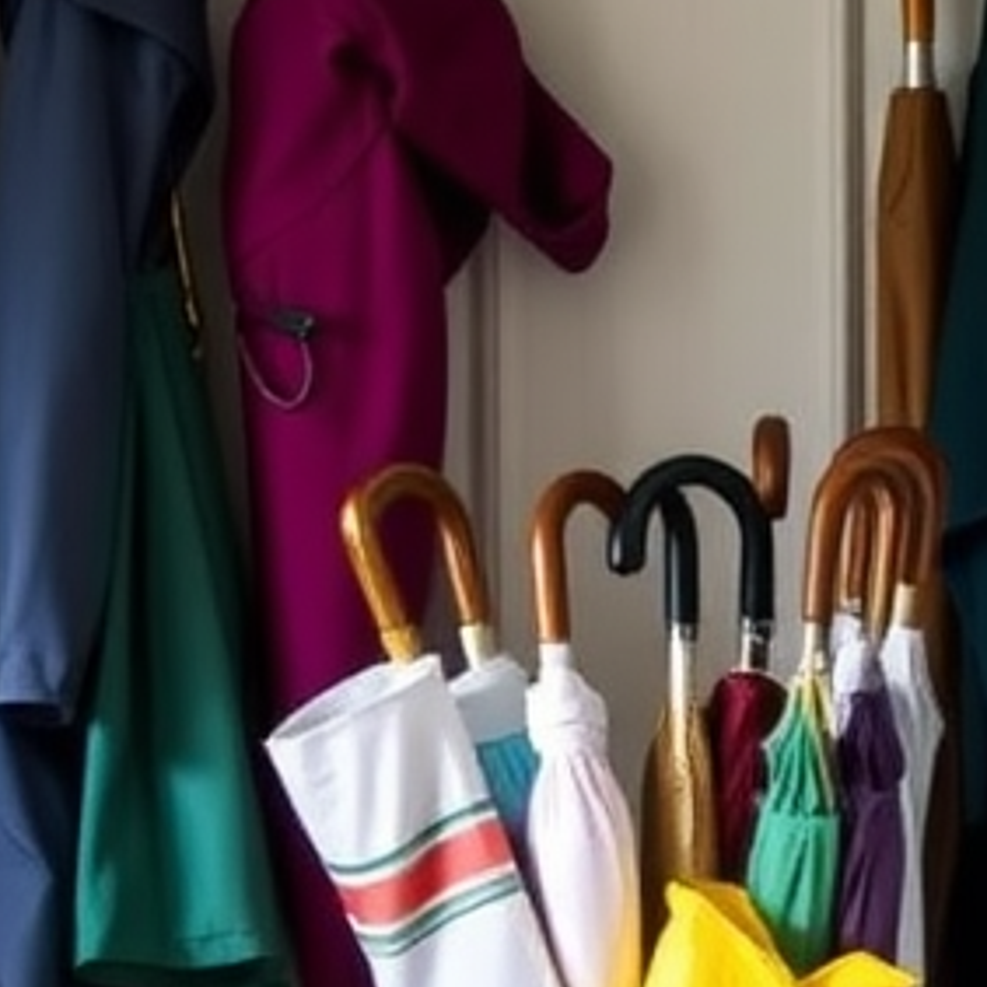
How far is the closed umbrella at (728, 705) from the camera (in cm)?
258.4
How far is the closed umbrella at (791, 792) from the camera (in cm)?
250.4
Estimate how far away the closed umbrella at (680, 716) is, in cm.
256.2
